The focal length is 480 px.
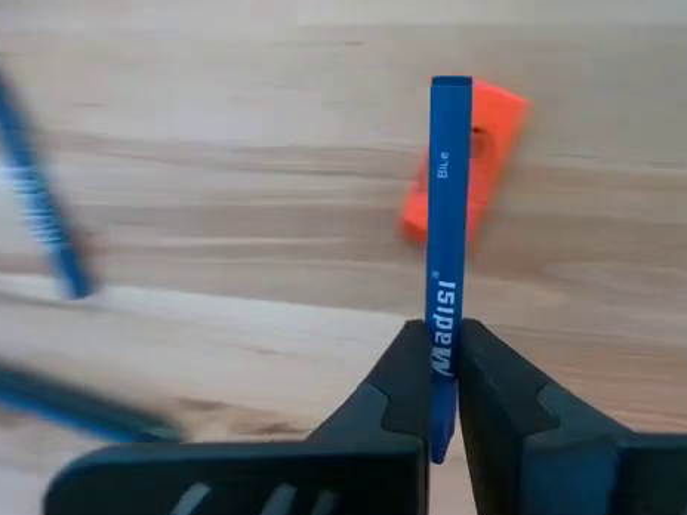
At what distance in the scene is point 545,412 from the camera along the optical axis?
0.206 ft

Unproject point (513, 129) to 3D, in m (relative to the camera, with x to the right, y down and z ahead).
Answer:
(0.046, -0.035, 0.125)

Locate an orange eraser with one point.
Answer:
(478, 160)

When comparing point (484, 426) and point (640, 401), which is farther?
point (640, 401)

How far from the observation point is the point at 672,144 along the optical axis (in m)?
0.117

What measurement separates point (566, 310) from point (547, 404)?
0.082 metres

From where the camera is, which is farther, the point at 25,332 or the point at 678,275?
the point at 25,332

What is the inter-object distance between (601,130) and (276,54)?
0.097 metres

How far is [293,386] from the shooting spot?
176 mm

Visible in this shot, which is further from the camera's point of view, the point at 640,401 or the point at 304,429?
the point at 304,429

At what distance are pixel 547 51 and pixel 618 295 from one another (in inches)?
2.83

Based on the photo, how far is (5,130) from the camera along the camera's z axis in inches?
7.19

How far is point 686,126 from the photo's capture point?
0.115 metres

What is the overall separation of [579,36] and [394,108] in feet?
0.174

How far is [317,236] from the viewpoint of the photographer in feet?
0.516

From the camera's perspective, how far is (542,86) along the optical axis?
124 millimetres

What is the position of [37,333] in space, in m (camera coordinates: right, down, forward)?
(-0.122, 0.031, 0.208)

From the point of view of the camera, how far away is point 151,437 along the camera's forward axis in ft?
0.646

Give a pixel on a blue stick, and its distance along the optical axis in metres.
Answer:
[446,246], 0.094 metres
